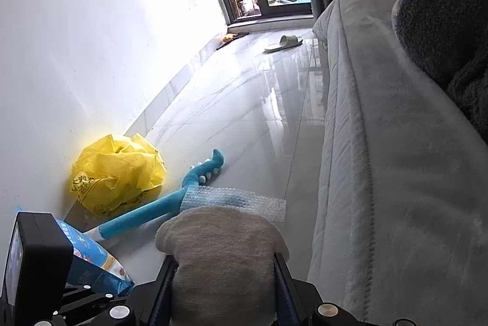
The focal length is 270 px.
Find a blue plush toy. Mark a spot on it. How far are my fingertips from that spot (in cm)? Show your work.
Where the fingertips would meet: at (225, 264), depth ~ 12.9 cm
Blue plush toy: at (169, 204), depth ~ 79.8 cm
Forward = object depth - fingertip depth = 79.8 - 12.9 = 66.9 cm
Right of the fingertips ~ -16.3 cm
Down from the fingertips ~ 0.6 cm
Total distance = sqrt(forward**2 + right**2 + down**2) = sqrt(66.9**2 + (-16.3)**2 + 0.6**2) = 68.9 cm
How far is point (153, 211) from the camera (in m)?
0.801
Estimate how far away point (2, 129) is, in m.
0.604
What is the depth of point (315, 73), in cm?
115.5
